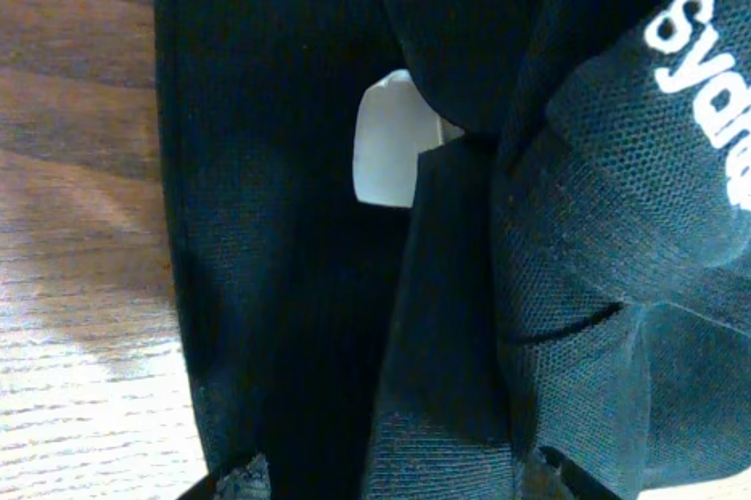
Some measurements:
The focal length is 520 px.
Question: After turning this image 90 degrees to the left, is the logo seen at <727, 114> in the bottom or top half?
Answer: Top.

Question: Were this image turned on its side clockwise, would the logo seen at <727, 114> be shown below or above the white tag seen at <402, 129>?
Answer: Below.

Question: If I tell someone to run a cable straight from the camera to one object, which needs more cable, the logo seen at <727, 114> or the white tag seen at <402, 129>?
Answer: The white tag.

